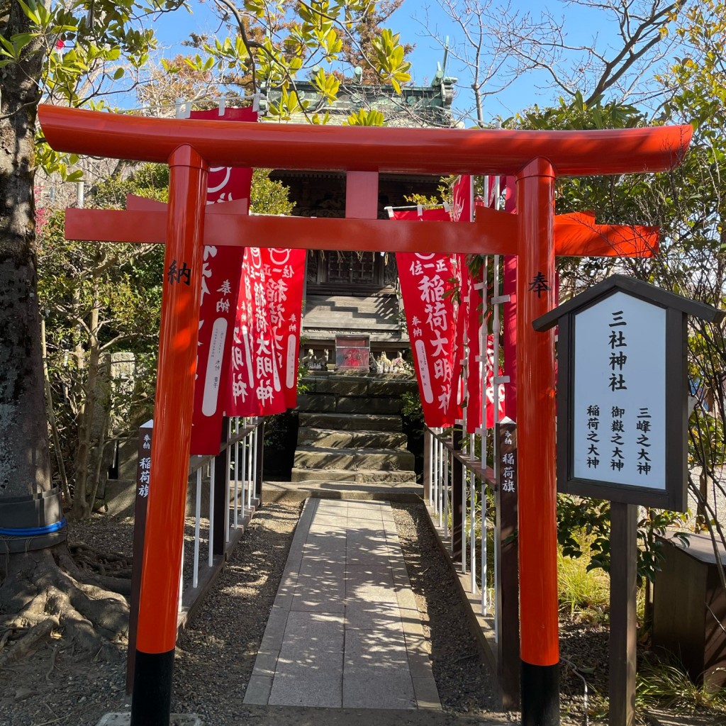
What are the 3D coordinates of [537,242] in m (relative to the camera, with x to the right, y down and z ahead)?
(0.87, -0.60, 3.05)

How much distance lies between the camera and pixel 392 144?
10.2 feet

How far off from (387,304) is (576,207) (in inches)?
433

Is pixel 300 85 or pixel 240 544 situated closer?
pixel 240 544

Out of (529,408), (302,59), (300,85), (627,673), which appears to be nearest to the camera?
(627,673)

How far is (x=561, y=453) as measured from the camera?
262 cm

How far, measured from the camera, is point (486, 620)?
12.9 feet

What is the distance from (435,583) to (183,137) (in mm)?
4047

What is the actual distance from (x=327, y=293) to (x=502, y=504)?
39.9ft

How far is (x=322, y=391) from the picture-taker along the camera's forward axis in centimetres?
1042

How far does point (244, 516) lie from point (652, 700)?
14.4 ft

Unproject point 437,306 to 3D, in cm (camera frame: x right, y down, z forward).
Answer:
(62, -47, 509)

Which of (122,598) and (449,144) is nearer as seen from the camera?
(449,144)

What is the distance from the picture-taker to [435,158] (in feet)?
10.3

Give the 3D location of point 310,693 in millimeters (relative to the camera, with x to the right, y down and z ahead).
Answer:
(-285, 1781, 3295)

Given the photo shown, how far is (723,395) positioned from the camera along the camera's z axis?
10.5 ft

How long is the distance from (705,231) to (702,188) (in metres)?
0.23

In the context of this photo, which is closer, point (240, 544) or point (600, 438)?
point (600, 438)

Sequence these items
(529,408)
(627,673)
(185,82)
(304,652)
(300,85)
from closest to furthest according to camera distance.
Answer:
1. (627,673)
2. (529,408)
3. (304,652)
4. (185,82)
5. (300,85)

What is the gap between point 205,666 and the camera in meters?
3.59

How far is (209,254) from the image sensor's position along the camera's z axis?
353 centimetres

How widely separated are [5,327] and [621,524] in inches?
150

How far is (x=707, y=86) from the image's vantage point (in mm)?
3410
